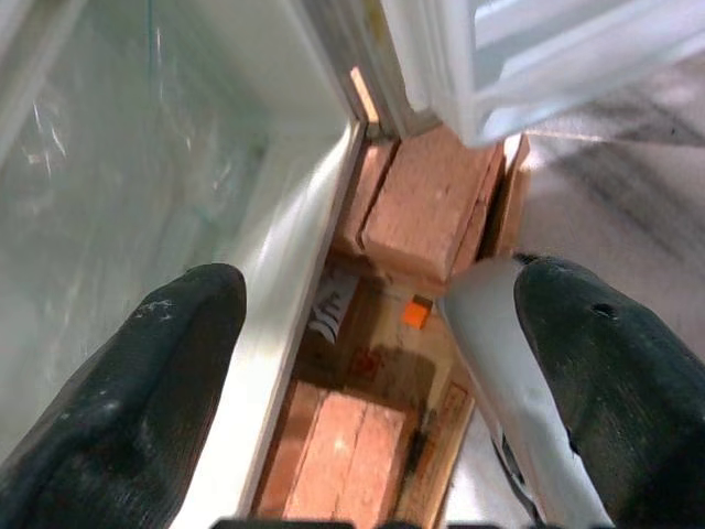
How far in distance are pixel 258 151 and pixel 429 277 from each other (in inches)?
9.16

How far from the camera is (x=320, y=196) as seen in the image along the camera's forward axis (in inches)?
17.28

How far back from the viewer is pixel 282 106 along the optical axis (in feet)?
1.445

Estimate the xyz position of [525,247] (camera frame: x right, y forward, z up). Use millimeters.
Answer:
(244, 639, 28)

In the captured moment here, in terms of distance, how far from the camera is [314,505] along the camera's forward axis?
462 millimetres

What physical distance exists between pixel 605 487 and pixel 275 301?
0.364 m

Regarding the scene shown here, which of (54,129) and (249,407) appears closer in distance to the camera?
(54,129)

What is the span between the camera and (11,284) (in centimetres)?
26.2

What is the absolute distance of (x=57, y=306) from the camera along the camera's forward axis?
295mm

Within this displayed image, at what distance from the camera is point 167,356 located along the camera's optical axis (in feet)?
0.209

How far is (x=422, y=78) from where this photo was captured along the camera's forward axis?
350mm

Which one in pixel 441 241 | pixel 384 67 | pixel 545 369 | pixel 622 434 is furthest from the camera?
pixel 441 241

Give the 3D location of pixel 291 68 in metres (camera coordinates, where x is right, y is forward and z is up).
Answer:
(-0.055, 0.381, 0.170)

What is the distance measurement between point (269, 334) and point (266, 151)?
0.638ft

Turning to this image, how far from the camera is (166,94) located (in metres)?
0.345

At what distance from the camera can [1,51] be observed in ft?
0.766

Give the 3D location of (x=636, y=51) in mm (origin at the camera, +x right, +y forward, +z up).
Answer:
(190, 299, 147)

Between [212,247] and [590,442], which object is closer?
[590,442]

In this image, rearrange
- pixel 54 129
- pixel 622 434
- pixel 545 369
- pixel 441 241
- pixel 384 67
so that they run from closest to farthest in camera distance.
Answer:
pixel 622 434
pixel 545 369
pixel 54 129
pixel 384 67
pixel 441 241

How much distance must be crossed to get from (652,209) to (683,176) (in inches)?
2.52

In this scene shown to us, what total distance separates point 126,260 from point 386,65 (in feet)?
0.834

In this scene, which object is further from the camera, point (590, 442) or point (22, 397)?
point (22, 397)

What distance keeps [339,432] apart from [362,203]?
0.807ft
